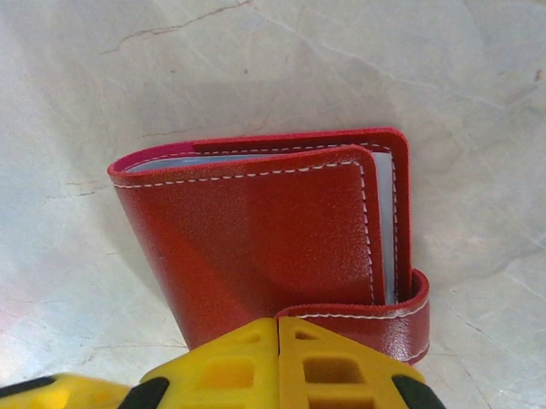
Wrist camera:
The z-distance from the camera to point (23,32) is 10.5cm.
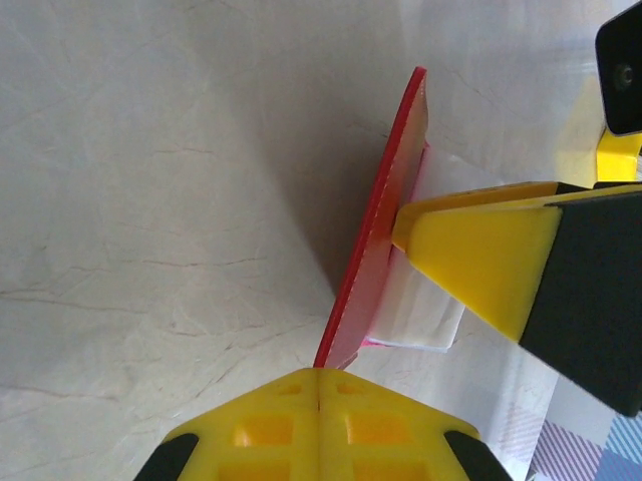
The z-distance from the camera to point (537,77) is 27.8cm.
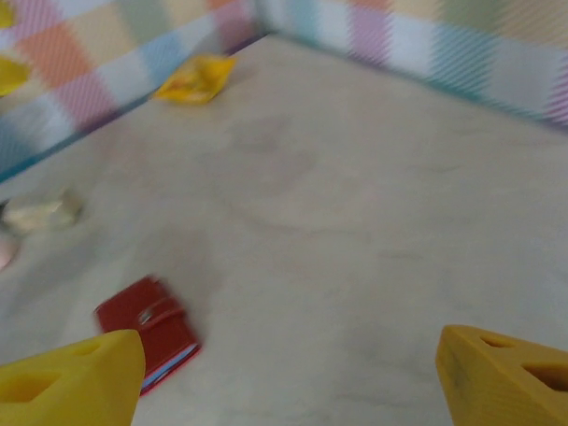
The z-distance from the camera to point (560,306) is 31.3cm.
